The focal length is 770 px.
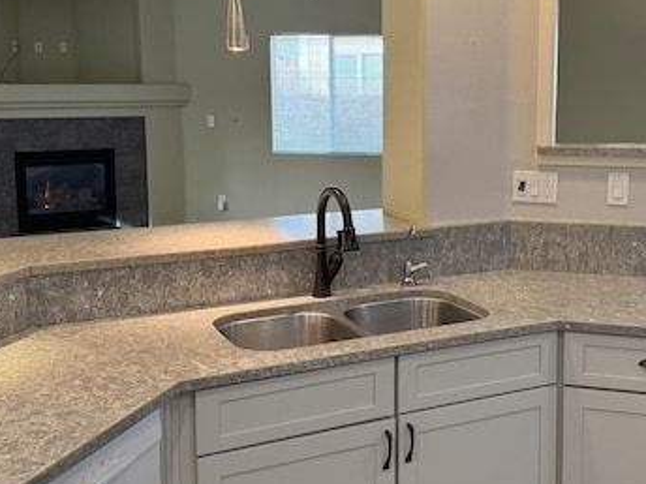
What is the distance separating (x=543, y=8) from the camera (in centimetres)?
255

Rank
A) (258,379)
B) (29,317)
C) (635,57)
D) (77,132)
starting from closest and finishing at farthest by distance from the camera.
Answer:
1. (258,379)
2. (29,317)
3. (635,57)
4. (77,132)

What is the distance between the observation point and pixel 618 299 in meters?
2.32

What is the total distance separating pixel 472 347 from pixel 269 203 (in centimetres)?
602

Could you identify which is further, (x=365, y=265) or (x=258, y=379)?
(x=365, y=265)

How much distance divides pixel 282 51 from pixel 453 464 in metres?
6.18

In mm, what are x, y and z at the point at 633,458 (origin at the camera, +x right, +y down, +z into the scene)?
(885, 617, 2172)

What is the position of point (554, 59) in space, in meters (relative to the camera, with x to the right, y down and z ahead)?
(0.80, -0.63, 2.56)

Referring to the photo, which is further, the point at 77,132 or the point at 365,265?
the point at 77,132

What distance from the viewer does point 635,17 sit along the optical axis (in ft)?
19.0

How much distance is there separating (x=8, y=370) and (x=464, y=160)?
1517 millimetres

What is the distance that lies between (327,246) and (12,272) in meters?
0.89

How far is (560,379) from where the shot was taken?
2210 millimetres

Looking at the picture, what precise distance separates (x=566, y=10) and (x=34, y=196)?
535 cm

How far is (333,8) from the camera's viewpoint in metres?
7.42

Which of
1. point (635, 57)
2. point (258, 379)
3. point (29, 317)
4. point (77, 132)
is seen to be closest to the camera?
point (258, 379)

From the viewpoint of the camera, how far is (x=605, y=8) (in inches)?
230

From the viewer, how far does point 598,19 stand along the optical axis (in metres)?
5.88

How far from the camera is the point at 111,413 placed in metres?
1.66

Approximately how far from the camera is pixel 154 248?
2.41 metres

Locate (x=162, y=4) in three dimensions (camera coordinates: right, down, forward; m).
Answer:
(-1.62, -2.42, 7.92)

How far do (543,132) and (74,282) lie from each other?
62.3 inches

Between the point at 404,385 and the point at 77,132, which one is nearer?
the point at 404,385
